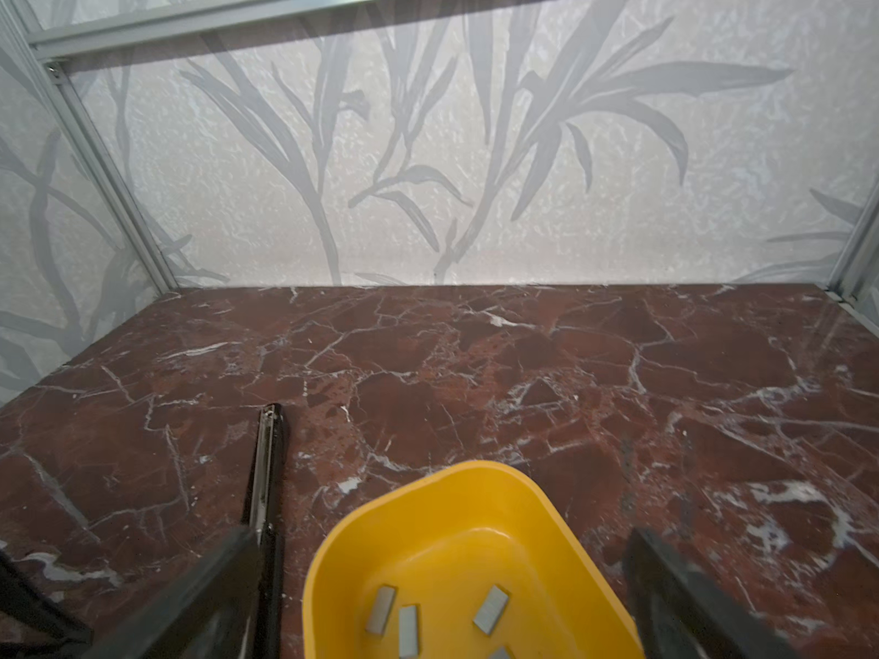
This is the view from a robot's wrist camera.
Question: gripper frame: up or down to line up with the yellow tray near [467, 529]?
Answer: Down

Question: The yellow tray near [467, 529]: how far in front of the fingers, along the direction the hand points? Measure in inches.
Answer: About 5.5 inches

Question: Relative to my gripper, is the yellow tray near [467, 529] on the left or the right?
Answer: Right

